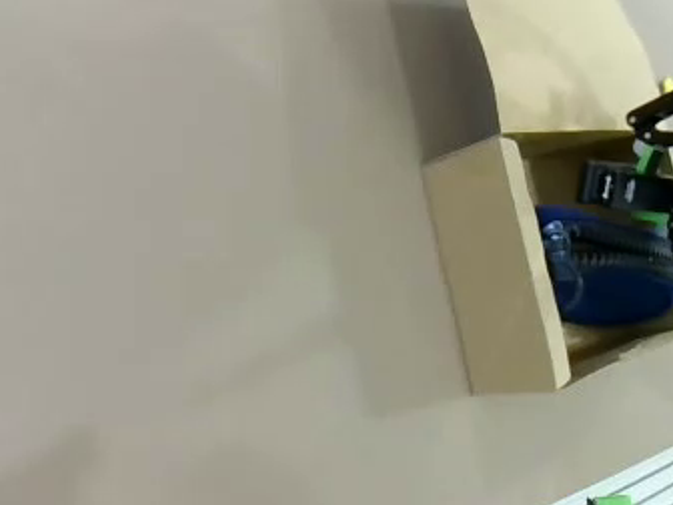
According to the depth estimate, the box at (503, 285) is 50.2 centimeters from the camera.
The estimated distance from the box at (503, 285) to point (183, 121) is 24.5 centimeters.
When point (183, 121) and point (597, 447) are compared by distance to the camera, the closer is point (183, 121).
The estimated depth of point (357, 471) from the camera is 47.1 centimeters.
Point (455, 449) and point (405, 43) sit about 31.9 centimeters from each other.
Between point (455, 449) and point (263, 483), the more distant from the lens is point (455, 449).
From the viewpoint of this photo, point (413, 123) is 55.5 centimeters away.
